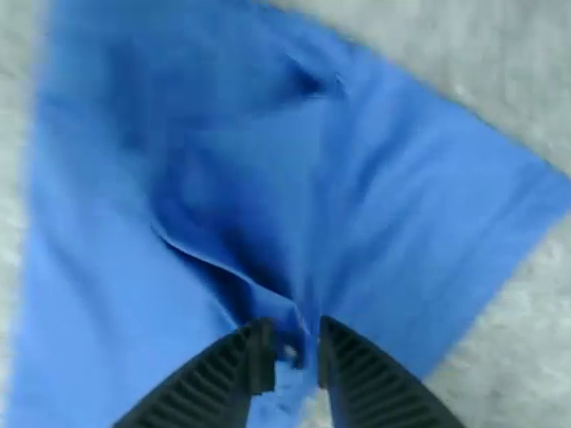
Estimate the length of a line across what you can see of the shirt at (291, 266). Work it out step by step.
Actual size ~ 20.1 cm
Endpoints: (24, 239), (497, 288)
Apparent size = sqrt((497 - 24)**2 + (288 - 239)**2) = 476 px
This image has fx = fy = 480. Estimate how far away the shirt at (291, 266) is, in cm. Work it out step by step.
Depth = focal length * actual size / apparent size = 480 * 20.1 / 476 = 20.3 cm
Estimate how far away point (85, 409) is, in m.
0.23
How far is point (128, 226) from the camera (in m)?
0.20
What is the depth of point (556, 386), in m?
0.20
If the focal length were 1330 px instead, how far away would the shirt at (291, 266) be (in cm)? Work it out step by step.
Depth = focal length * actual size / apparent size = 1330 * 20.1 / 476 = 56.2 cm
